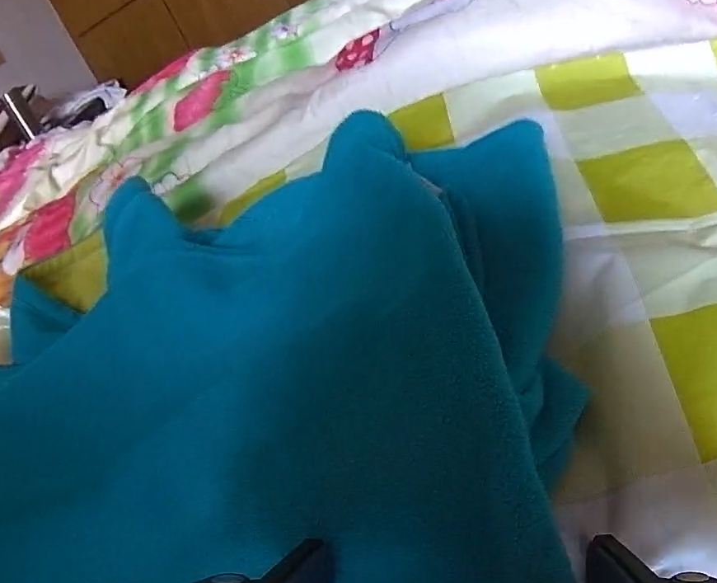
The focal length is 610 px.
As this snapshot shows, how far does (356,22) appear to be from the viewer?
2.147ft

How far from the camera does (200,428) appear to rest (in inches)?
7.43

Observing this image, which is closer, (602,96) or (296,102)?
(602,96)

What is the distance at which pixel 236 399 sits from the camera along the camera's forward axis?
187 mm

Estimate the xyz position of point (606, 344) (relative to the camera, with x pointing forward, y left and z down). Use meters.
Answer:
(0.187, -0.080, 0.016)

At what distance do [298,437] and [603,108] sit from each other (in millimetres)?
246

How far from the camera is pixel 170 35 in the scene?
2121mm

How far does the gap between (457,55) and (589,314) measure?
247 millimetres

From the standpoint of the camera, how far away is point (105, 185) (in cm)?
54.8

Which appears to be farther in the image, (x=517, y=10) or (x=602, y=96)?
(x=517, y=10)

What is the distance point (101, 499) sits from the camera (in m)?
0.18

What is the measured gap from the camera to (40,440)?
0.661 feet

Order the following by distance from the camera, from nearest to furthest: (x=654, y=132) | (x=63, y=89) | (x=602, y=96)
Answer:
(x=654, y=132)
(x=602, y=96)
(x=63, y=89)

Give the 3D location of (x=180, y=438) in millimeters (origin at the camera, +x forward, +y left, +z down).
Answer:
(190, 59, 45)

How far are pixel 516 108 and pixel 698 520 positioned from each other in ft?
0.85

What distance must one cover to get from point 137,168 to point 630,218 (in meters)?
0.45

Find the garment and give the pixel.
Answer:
(263, 393)

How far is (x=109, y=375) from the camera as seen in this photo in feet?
0.71
